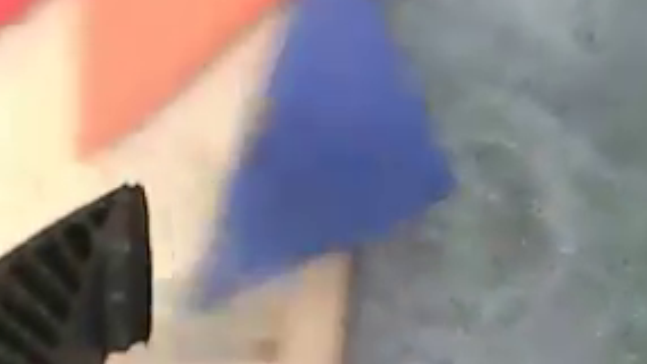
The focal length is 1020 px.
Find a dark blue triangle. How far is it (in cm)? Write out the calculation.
Position in the image: (324, 118)
Edge pixels: (263, 112), (453, 178)
Apparent size = sqrt((453 - 263)^2 + (178 - 112)^2) = 201 px
Actual size: about 3.5 cm
Distance from the camera = focal length * actual size / apparent size = 1020 * 3.5 / 201 = 17.8 cm
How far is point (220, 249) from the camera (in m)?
0.182
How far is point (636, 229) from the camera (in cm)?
18.5
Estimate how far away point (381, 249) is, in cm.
18.6
